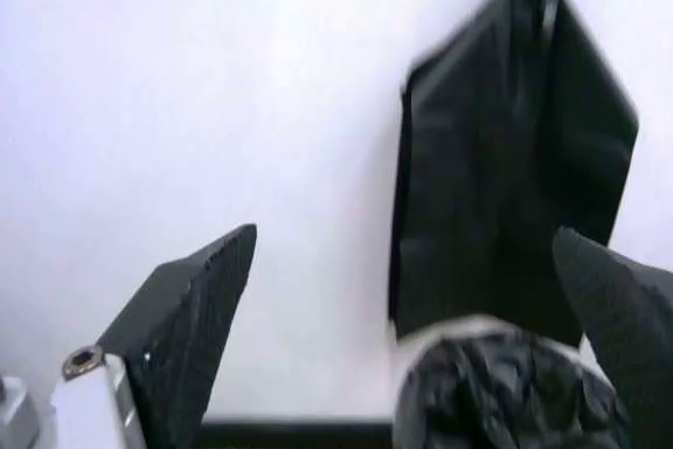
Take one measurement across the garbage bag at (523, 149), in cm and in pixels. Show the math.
Real size ≈ 29.1 cm
Edge pixels: (401, 139), (630, 158)
Apparent size = √((630 - 401)² + (158 - 139)²) = 230 px
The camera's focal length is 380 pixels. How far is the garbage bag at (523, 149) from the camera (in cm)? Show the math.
Distance from the camera = focal length × real size / apparent size = 380 × 29.1 / 230 = 48.1 cm
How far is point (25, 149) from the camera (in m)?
0.460
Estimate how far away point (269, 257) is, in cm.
53.6
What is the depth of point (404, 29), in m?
0.472
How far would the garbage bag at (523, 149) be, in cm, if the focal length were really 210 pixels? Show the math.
Distance from the camera = focal length × real size / apparent size = 210 × 29.1 / 230 = 26.6 cm
